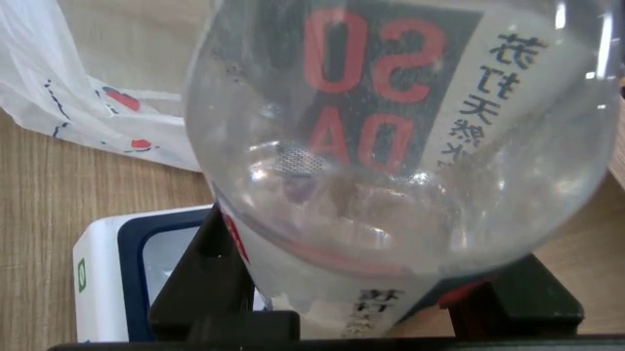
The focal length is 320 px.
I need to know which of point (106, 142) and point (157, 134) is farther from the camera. Point (106, 142), it's more distant.
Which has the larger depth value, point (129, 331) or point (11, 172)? Point (11, 172) sits farther back.
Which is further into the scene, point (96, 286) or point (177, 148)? Point (177, 148) is the more distant one.
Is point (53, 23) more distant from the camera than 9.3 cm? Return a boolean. True
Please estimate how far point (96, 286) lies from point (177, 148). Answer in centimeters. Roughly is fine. Roughly 9 cm in a straight line.
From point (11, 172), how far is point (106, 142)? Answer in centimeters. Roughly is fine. Somewhere around 6 cm.
